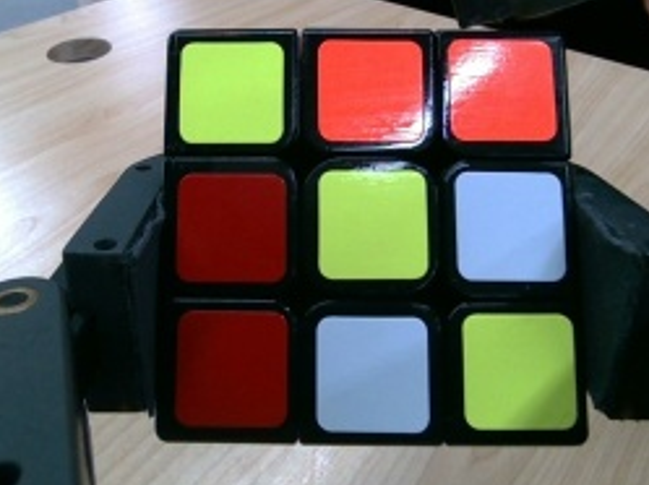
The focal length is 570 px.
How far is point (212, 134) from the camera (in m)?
0.085
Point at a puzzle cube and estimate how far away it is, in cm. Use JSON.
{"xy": [371, 235], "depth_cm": 8.3}
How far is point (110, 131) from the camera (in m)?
0.347
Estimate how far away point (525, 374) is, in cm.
8.0
